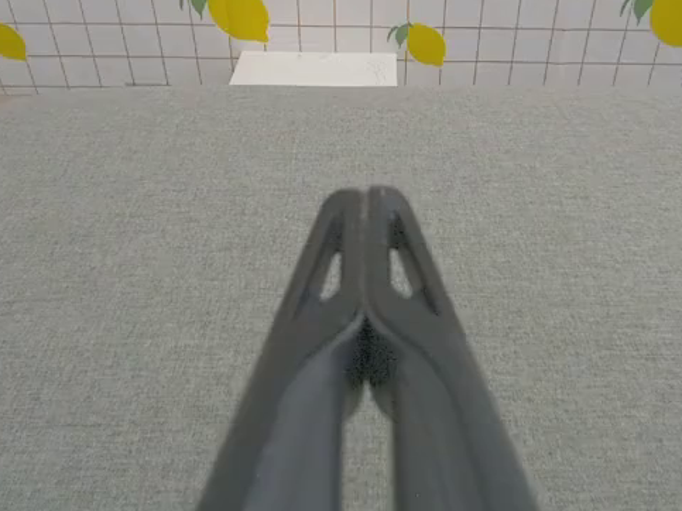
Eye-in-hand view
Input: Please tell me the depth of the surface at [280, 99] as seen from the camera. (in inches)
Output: 17.2
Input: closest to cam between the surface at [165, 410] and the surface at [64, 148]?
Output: surface at [165, 410]
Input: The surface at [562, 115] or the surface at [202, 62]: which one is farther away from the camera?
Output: surface at [202, 62]
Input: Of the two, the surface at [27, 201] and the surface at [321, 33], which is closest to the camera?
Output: surface at [27, 201]
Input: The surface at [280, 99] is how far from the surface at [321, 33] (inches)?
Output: 21.5
